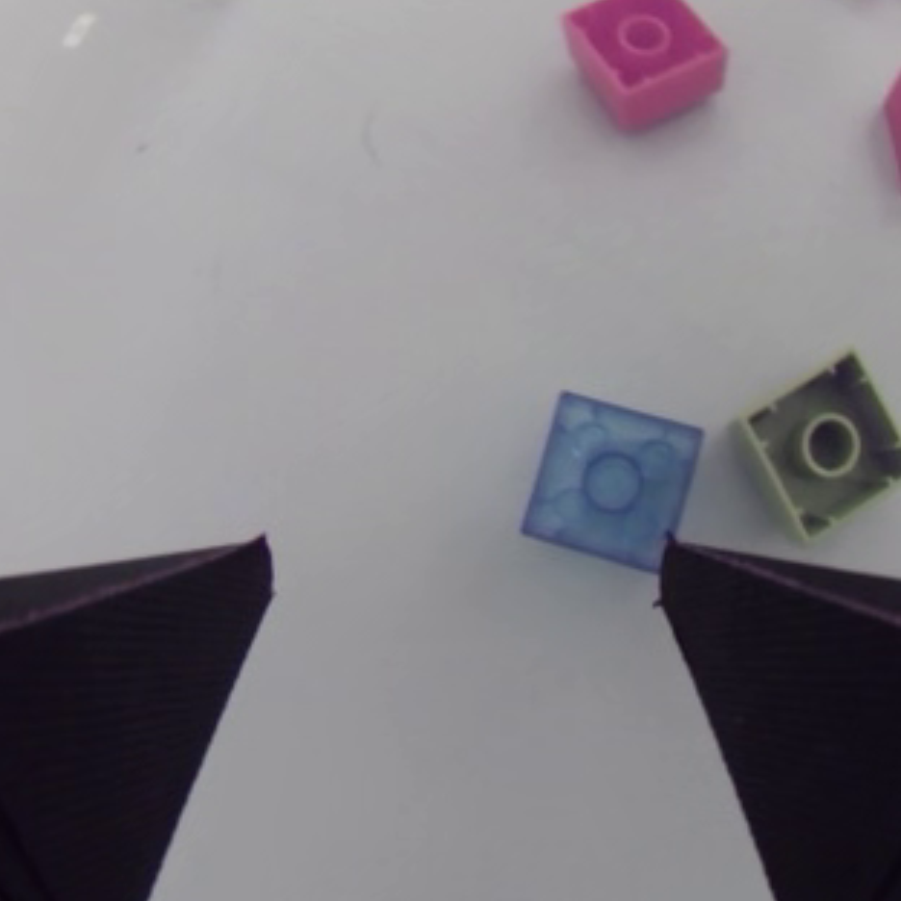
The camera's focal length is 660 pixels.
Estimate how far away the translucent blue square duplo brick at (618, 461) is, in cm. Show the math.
Actual span ≈ 3.0 cm
Edges: (592, 551), (634, 410)
Span in pixels = √((634 − 592)² + (551 − 410)²) = 147 px
Depth = focal length × actual span / span in pixels = 660 × 3.0 / 147 = 13.5 cm
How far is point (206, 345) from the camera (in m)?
0.188
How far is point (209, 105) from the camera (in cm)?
20.3
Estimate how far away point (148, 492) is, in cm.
18.6
